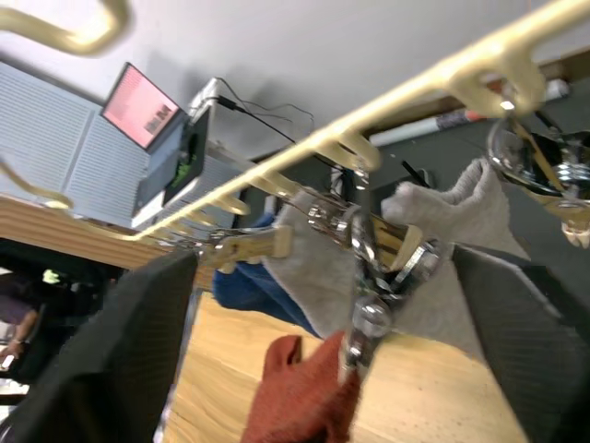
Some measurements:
Input: How far back from the lens is the point at (162, 112), in centimetres? Round it.
Output: Around 118 cm
Input: Depth to the point at (193, 178), please. Report lengths in centimetres. Round it.
Output: Around 99 cm
Input: Any idea how far the point at (485, 317) is from the point at (123, 127), in centimetres? Round it.
Output: Around 142 cm
Input: I need to know if the point at (44, 169) is closer than 100 cm to the camera.
Output: No
Input: Find the distance between the point at (485, 317) and the camera. Report lengths in centimetres. Round it.
Output: Around 9 cm
Input: In the actual world, the point at (539, 318) is how far from the point at (44, 169), in centimetres? Round it.
Output: Around 162 cm
Input: I want to know how far the point at (123, 127) is from the camera. Report lengths in centimetres. Round it.
Output: Around 129 cm
